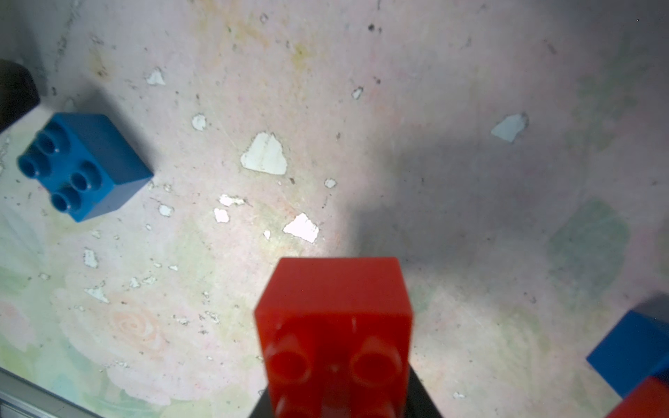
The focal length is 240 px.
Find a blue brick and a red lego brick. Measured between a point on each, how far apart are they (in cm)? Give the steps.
Blue brick: pixel (80, 157), depth ≈ 9.4 cm
Red lego brick: pixel (333, 309), depth ≈ 5.4 cm
Gap in the image plane ≈ 11.1 cm
Depth gap = 9.4 − 5.4 = 4.0 cm
Distance = √(gap in the image plane² + depth gap²) = √(11.1² + 4.0²) = 11.8 cm
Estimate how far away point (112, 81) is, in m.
0.10
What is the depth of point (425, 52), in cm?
8.7
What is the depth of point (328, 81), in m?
0.09
